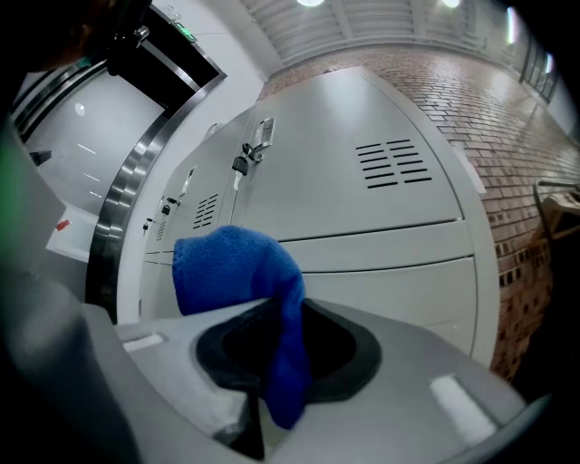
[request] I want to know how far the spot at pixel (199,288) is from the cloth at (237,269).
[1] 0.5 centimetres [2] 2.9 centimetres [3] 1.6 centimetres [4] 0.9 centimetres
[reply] [2] 2.9 centimetres
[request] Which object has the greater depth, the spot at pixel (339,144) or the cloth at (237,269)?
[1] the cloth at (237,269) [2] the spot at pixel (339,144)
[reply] [2] the spot at pixel (339,144)
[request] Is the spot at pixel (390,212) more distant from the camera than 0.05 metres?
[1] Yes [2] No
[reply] [1] Yes
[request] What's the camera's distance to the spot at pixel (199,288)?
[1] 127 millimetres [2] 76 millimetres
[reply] [2] 76 millimetres
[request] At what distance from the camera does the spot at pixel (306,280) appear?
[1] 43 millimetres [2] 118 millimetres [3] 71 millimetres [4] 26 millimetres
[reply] [2] 118 millimetres
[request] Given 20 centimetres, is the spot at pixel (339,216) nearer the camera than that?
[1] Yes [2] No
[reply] [1] Yes
